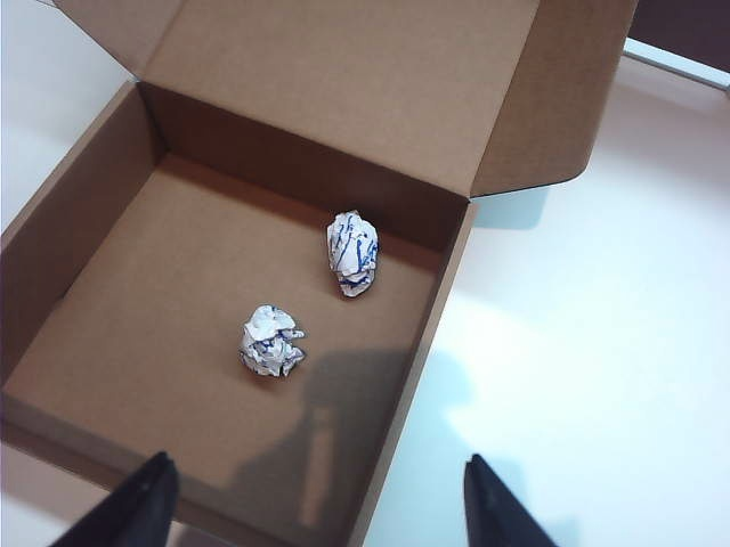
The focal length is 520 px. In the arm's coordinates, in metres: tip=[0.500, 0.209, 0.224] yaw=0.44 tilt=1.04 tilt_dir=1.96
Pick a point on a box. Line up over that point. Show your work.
Box: pixel (272, 116)
Where the gripper would land: (320, 520)
Gap right in the image ≈ -0.040 m
Gap up in the image ≈ 0.195 m
Image right, in the arm's axes = (cos(yaw), sin(yaw)) = (cos(0.44), sin(0.44)) = (0.905, 0.426)
Image up, in the arm's axes = (-sin(yaw), cos(yaw)) = (-0.426, 0.905)
Move = gap right * image right + gap up * image up = -0.040 * (0.905, 0.426) + 0.195 * (-0.426, 0.905) = (-0.119, 0.159) m
Target = tip + move = (0.500, 0.209) + (-0.119, 0.159) = (0.381, 0.368) m
Distance to move = sqrt((-0.119)^2 + 0.159^2) = 0.199 m
Already lined up (within 0.02 m)? 0.199 >= 0.02, so no
